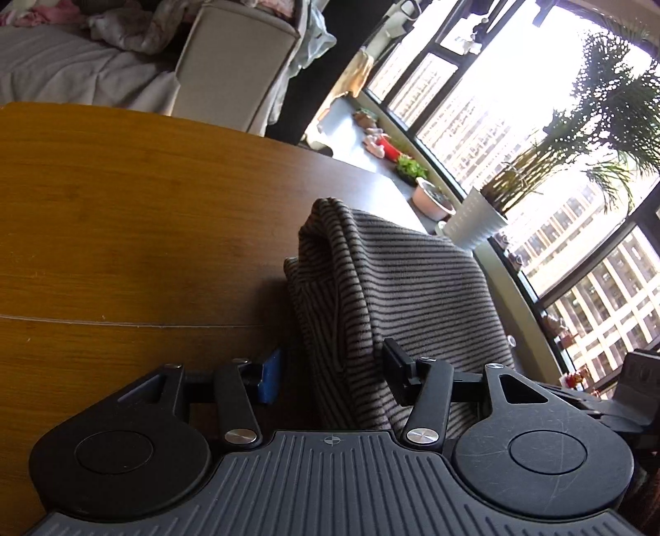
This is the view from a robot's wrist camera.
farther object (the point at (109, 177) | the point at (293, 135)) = point at (293, 135)
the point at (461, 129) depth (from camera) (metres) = 2.34
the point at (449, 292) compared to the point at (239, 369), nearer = point at (239, 369)
